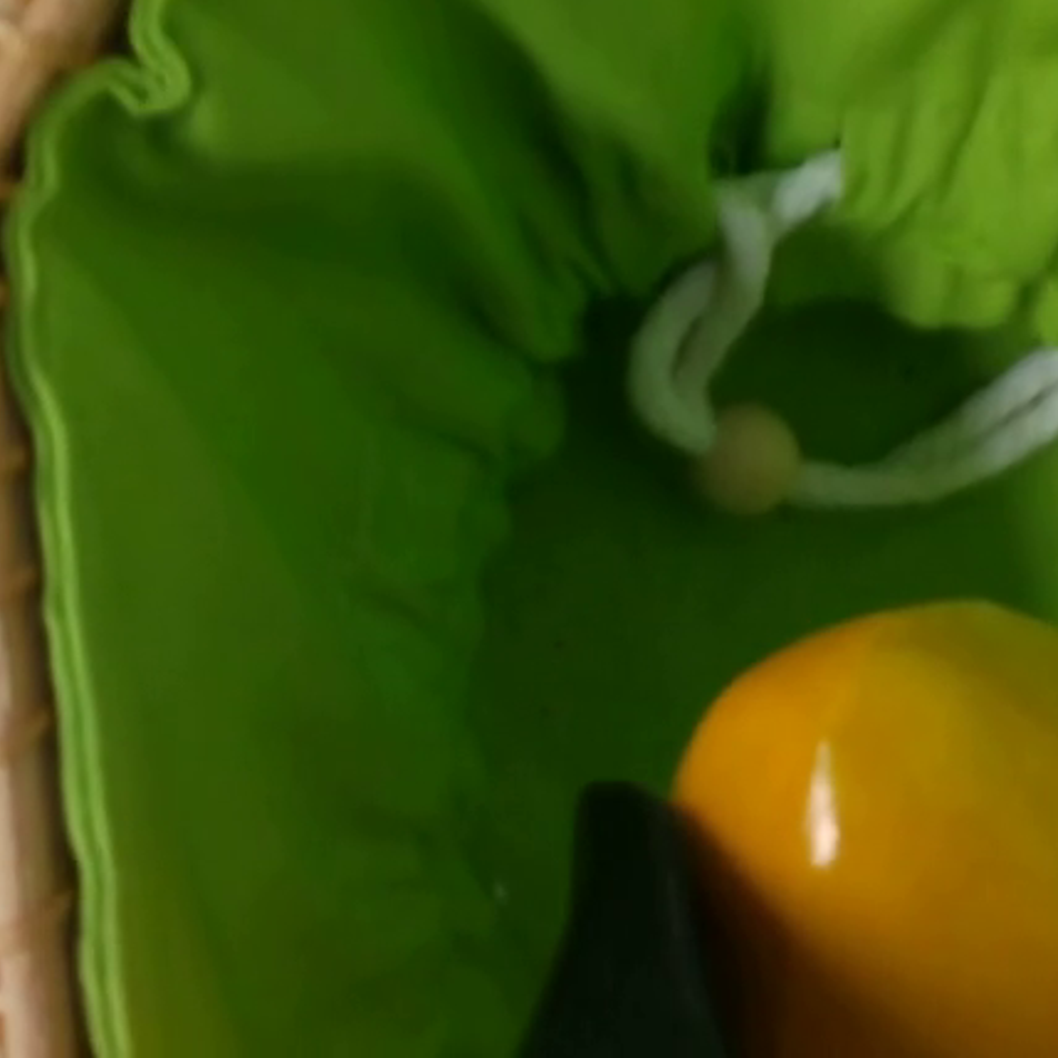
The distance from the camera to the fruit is 101 mm.
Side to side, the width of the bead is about 13 mm.
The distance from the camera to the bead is 199 mm.
